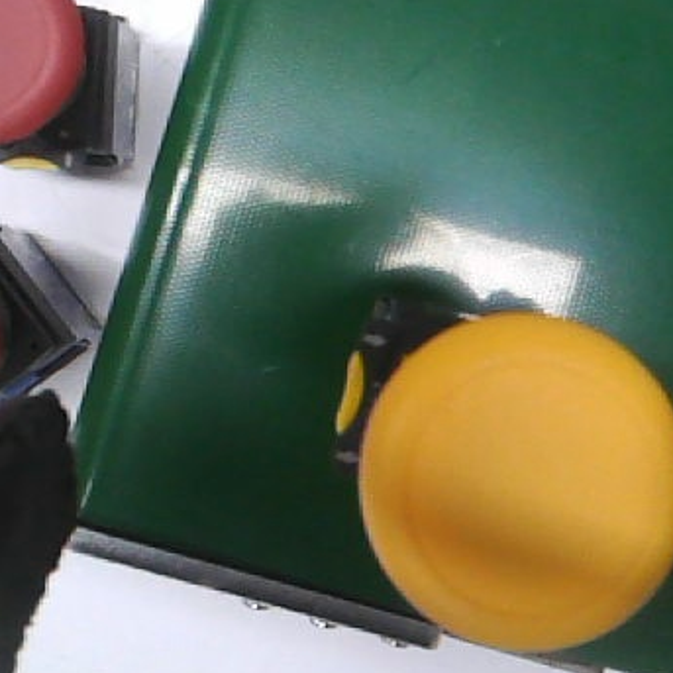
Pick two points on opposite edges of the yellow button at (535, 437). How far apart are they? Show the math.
Physical span ≈ 3.7 cm
Opposite edges: (489, 645), (561, 321)
Span in the image = sqrt((561 - 489)^2 + (645 - 321)^2) = 332 px
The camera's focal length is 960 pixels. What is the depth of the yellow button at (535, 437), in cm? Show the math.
Depth = focal length * physical span / span in the image = 960 * 3.7 / 332 = 10.7 cm
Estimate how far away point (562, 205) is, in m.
0.187
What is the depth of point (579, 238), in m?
0.187
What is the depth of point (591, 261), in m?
0.187
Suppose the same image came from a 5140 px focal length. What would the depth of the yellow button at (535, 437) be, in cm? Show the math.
Depth = focal length * physical span / span in the image = 5140 * 3.7 / 332 = 57.3 cm
